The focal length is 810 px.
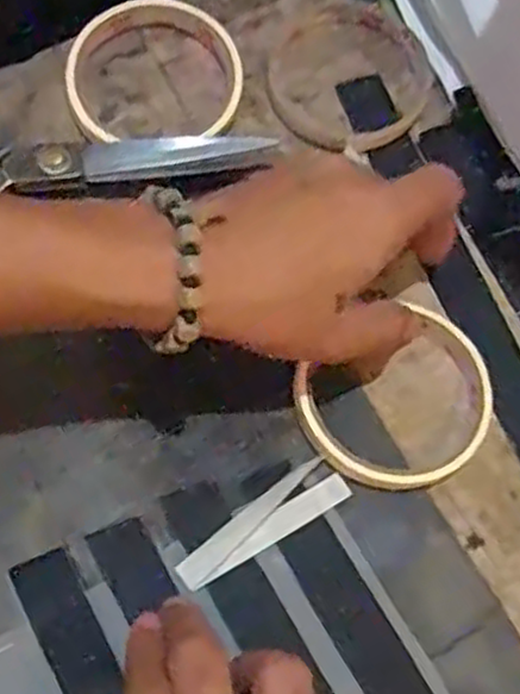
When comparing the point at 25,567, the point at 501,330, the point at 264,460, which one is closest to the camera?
the point at 25,567

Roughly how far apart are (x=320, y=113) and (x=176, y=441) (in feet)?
0.633

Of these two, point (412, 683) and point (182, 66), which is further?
point (182, 66)

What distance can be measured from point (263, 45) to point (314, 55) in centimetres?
2.8

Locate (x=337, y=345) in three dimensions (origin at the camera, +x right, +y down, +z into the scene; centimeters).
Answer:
(3.0, 0.0, 33.9)

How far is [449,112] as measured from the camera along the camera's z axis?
0.445 meters

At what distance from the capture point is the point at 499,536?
0.372 m

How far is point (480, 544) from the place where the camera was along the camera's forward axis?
37.1 cm

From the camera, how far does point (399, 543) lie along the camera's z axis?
1.194 feet

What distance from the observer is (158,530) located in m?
0.349

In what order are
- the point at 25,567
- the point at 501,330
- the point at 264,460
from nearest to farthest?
the point at 25,567 → the point at 264,460 → the point at 501,330

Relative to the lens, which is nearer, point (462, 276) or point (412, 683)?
point (412, 683)

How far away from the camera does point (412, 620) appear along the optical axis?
13.78 inches

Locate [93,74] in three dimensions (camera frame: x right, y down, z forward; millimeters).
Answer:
(-88, -142, 426)

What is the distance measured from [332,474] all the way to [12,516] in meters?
0.143

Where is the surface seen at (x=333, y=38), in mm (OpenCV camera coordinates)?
(37, -163, 453)

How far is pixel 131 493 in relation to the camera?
0.354 metres

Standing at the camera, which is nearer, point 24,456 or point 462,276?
point 24,456

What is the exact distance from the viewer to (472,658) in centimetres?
34.6

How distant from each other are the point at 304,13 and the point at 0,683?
36.9 cm

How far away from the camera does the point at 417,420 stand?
38.7cm

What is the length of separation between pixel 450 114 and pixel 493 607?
0.801 ft
